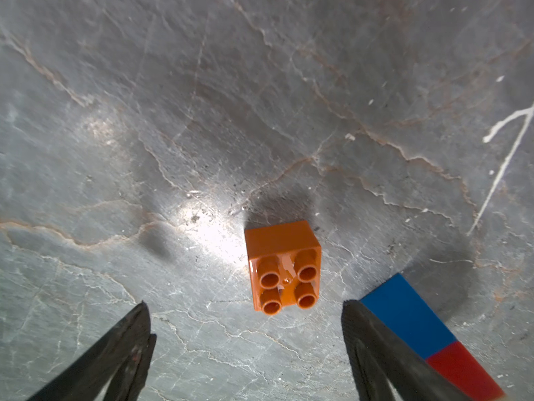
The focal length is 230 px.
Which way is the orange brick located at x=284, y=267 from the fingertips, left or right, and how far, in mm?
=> 15 millimetres right, approximately.
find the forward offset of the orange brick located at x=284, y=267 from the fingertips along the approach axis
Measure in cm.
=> 1.1 centimetres or so.
